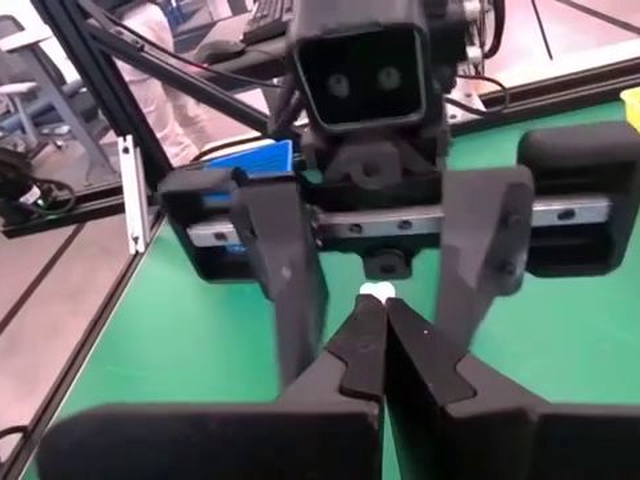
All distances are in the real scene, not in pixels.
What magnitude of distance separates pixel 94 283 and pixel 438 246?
86.06 inches

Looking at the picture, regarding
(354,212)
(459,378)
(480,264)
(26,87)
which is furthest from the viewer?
(26,87)

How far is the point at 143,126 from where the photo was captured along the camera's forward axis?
1.843 ft

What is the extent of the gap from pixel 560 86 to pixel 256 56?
0.599 metres

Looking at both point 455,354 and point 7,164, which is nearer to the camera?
point 455,354

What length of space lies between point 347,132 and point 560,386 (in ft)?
0.707

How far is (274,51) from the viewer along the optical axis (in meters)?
0.895

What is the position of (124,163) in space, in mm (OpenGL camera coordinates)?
(-245, 97, -559)

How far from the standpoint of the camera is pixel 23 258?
2.495m

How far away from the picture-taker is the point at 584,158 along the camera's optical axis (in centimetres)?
14.9

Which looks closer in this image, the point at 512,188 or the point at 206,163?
the point at 512,188

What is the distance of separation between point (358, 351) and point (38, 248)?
2937 millimetres

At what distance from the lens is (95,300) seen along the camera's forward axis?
1951 millimetres

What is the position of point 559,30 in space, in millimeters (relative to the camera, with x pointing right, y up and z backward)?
(1614, 1416, -2801)

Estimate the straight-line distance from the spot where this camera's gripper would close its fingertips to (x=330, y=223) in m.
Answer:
0.078

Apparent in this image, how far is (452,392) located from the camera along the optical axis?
60 millimetres

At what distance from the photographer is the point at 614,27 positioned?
2.596 meters

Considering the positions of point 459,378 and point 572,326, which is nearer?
point 459,378

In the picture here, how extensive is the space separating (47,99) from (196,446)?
3025mm

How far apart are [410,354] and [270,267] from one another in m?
0.093

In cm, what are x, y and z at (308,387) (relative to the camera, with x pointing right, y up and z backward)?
(-0.2, -2.1, -6.3)

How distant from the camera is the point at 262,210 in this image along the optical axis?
0.551 feet

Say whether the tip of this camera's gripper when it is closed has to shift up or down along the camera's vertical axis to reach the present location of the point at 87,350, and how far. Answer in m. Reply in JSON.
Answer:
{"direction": "down", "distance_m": 0.088}

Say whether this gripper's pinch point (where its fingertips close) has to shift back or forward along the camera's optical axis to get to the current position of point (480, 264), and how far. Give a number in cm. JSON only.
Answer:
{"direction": "forward", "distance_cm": 3.0}

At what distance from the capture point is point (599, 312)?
29.7cm

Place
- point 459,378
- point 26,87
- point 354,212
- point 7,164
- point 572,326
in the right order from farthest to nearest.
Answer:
point 26,87
point 7,164
point 572,326
point 354,212
point 459,378

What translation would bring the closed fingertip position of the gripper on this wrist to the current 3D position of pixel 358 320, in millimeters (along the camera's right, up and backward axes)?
(-9, 2, 19)
